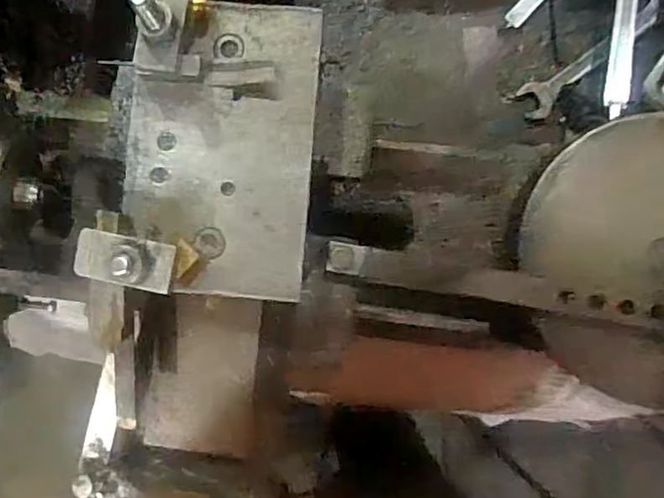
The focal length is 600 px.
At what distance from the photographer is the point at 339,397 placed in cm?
61.3

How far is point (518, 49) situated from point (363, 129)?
0.229 meters

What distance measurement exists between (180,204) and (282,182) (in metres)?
0.063

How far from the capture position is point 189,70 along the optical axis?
0.329m

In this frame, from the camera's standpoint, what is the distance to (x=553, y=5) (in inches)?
21.65

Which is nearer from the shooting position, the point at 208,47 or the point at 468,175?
the point at 208,47

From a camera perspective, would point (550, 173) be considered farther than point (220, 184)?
Yes

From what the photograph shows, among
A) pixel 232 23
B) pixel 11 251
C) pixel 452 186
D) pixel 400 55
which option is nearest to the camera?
pixel 232 23

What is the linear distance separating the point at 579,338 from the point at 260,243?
226mm

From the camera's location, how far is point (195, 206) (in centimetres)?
35.3

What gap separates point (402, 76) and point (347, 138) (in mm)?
174

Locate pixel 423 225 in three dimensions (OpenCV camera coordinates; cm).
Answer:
(6.4, -2.0, 46.2)

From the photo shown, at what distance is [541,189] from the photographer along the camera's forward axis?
1.383 ft

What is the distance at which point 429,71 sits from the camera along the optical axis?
1.824ft

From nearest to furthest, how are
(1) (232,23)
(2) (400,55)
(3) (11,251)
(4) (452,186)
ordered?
(1) (232,23) → (3) (11,251) → (4) (452,186) → (2) (400,55)

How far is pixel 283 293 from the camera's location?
0.356m

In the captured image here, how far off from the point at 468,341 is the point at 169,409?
213mm

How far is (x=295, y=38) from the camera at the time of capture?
0.349 m

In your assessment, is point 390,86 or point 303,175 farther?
point 390,86

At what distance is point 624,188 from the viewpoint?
426mm

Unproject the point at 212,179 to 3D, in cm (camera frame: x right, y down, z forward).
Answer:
(-7.3, -4.2, 35.2)

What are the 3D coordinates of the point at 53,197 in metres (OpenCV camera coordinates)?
(-0.225, -0.040, 0.454)
